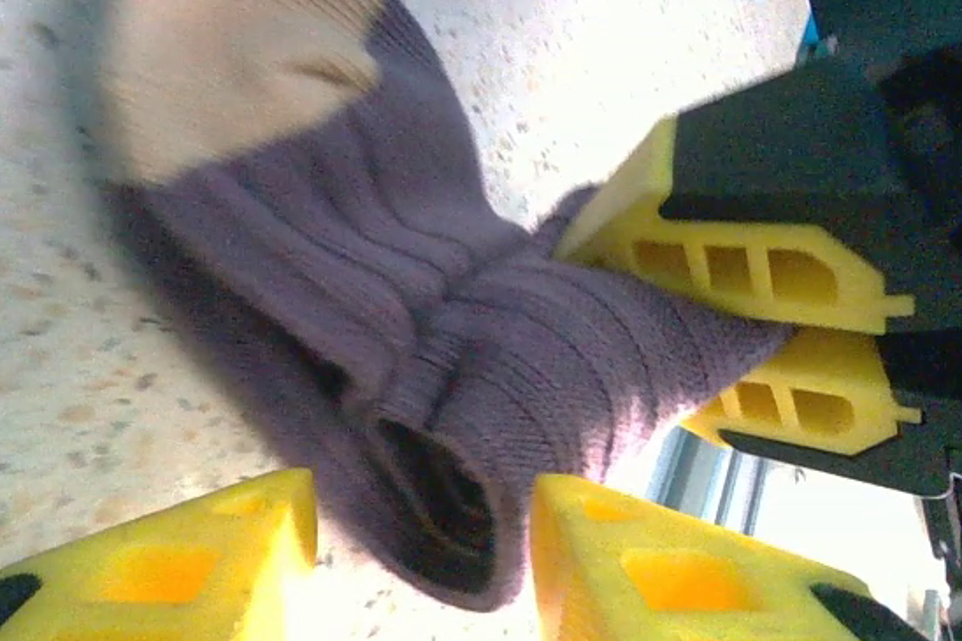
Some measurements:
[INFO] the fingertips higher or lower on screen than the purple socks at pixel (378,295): lower
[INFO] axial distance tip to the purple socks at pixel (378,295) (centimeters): 3
